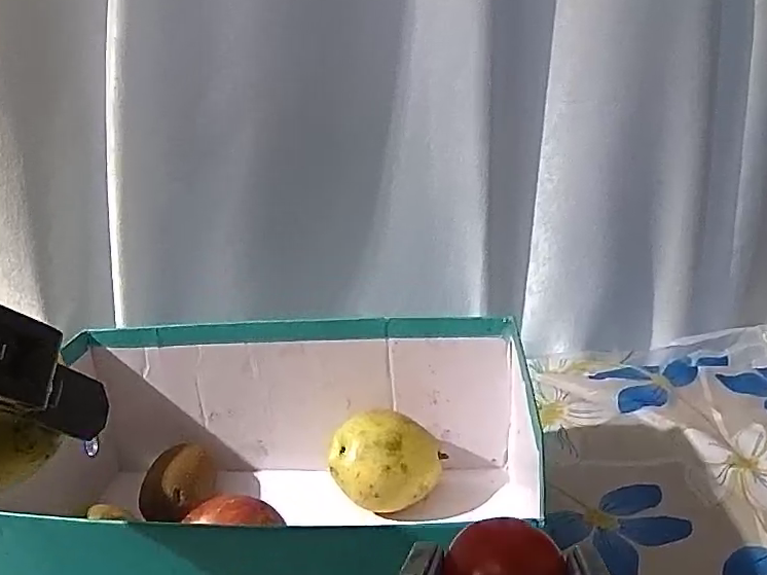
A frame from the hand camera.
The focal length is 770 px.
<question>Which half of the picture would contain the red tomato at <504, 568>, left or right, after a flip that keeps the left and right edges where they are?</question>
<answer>right</answer>
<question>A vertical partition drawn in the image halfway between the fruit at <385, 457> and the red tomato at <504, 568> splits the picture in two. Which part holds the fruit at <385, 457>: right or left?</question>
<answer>left</answer>
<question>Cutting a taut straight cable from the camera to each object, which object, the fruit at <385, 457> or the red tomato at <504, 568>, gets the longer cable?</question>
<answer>the fruit</answer>
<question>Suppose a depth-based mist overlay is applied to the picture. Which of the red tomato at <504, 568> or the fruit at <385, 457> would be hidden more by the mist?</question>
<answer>the fruit</answer>
